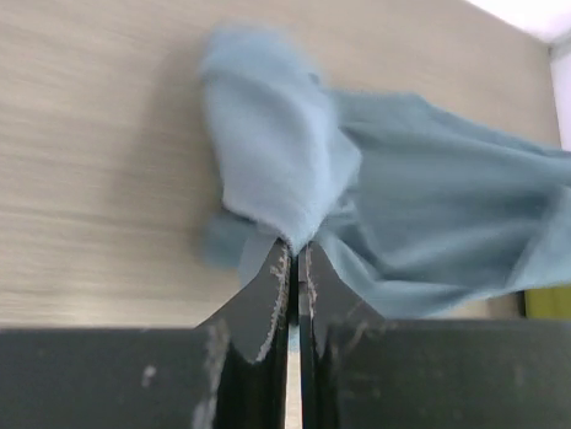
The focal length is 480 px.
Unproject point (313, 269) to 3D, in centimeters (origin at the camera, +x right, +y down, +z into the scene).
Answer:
(0.7, 1.3, 11.8)

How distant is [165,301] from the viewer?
1.497 ft

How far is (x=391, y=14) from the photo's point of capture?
2.311ft

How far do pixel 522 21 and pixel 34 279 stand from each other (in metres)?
0.909

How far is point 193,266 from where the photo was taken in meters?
0.476

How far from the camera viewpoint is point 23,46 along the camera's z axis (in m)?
0.442

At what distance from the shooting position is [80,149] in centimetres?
44.8

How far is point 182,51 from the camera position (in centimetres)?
52.0

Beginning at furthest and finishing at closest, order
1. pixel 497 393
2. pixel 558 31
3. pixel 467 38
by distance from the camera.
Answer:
pixel 558 31, pixel 467 38, pixel 497 393

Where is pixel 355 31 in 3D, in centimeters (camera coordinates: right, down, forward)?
(9.8, -25.5, 65.8)

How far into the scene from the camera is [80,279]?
426 millimetres

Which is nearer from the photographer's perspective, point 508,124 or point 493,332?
point 493,332

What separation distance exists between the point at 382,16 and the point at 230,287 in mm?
462

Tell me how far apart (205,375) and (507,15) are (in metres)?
1.002

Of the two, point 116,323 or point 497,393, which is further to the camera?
point 116,323

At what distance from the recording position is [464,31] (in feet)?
2.591

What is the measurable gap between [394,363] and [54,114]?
0.474 m

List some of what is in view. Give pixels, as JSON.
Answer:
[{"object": "blue cloth", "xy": [407, 203]}]
